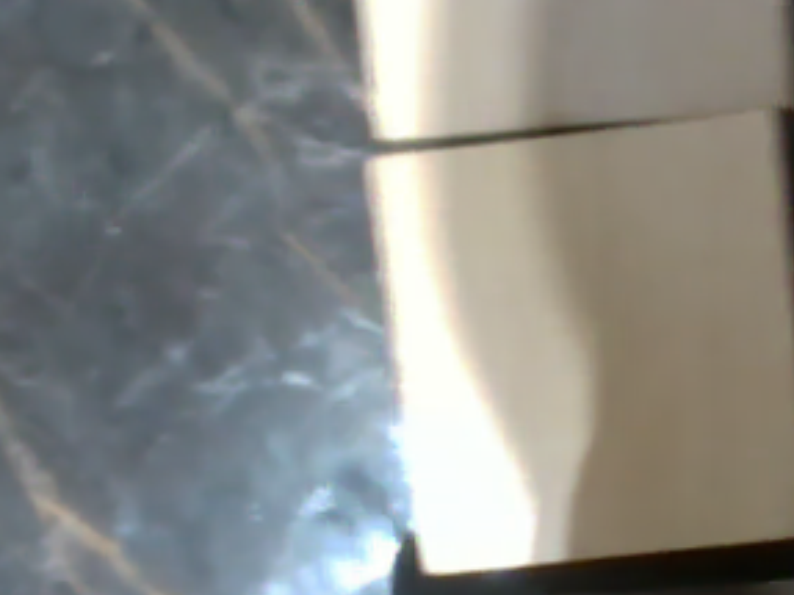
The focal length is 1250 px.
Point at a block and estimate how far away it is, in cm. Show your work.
Pixel: (587, 250)
Opposite edges: (572, 137), (619, 555)
Apparent span = sqrt((619 - 572)^2 + (555 - 137)^2) = 421 px
Real span ≈ 6.0 cm
Distance from the camera = focal length * real span / apparent span = 1250 * 6.0 / 421 = 17.8 cm
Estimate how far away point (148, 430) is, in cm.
23.8
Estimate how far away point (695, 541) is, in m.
0.181
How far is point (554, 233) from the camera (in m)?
0.176
